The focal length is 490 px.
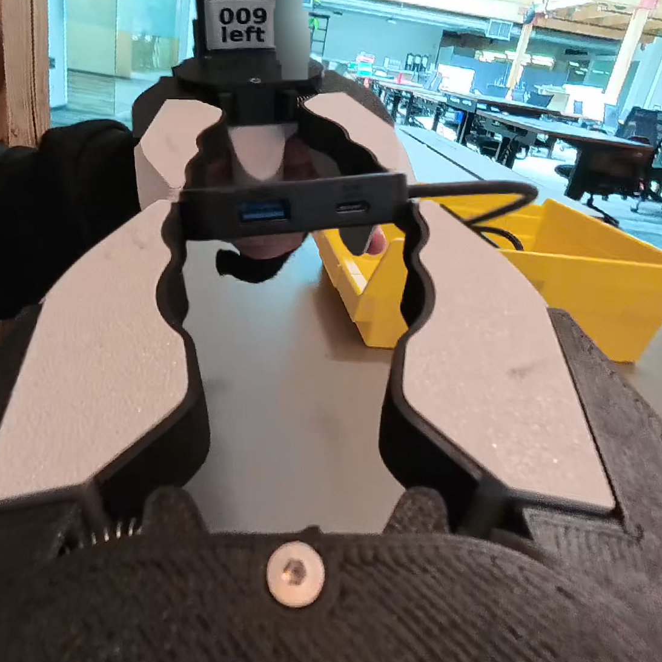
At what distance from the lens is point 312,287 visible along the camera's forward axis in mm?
499

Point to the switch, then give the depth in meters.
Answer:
(292, 210), 0.121 meters

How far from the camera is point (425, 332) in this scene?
88mm

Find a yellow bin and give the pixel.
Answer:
(532, 269)

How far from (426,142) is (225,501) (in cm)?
153.4

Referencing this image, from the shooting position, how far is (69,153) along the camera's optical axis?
286 millimetres

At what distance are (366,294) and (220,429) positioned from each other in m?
0.148

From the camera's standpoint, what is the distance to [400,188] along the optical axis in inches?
4.95

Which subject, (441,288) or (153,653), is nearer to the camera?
(153,653)

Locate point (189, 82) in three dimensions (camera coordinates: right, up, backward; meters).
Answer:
(-0.064, 0.113, -0.199)

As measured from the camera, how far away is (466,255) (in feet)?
0.343

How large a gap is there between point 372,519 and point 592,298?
27.5 centimetres

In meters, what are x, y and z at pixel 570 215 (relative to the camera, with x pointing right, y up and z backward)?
(0.273, 0.138, -0.569)

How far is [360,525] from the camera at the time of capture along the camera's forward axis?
0.898ft

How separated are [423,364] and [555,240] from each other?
0.577m

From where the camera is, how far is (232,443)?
301mm

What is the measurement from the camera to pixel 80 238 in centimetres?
30.0
